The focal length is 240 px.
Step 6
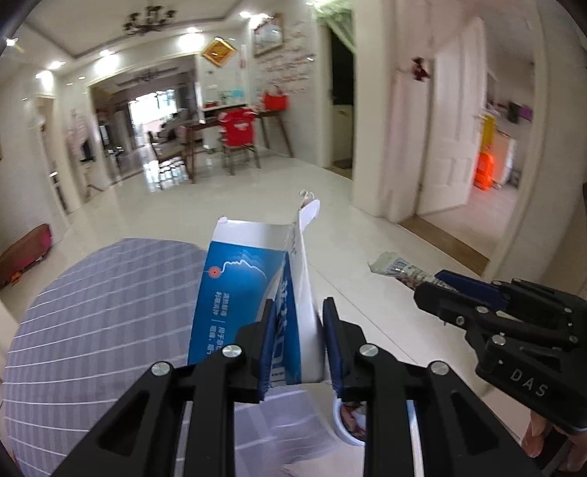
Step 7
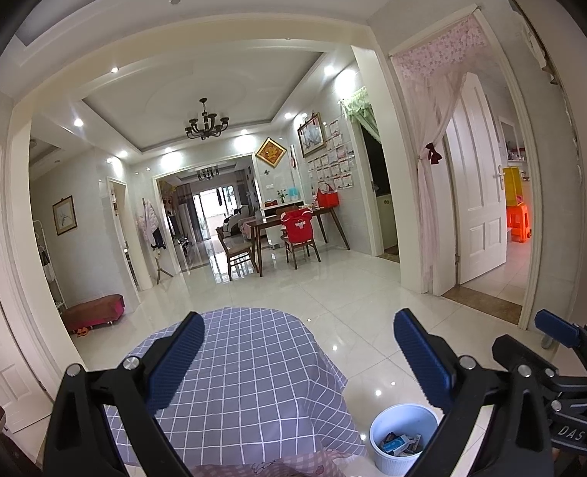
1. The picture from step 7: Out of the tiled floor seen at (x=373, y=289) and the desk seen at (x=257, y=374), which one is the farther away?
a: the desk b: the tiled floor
b
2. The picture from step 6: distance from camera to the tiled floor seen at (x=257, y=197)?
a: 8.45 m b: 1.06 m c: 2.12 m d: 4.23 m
c
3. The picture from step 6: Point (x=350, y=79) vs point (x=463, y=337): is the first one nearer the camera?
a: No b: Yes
a
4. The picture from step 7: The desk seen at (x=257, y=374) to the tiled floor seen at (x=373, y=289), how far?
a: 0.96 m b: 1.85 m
b
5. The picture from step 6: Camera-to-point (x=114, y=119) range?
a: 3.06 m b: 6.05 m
a
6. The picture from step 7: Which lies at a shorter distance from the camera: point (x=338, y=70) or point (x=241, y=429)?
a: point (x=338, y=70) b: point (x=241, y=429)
b
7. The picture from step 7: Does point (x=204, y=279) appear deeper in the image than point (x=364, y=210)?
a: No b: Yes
b
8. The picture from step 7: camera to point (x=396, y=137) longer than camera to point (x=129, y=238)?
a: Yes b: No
b
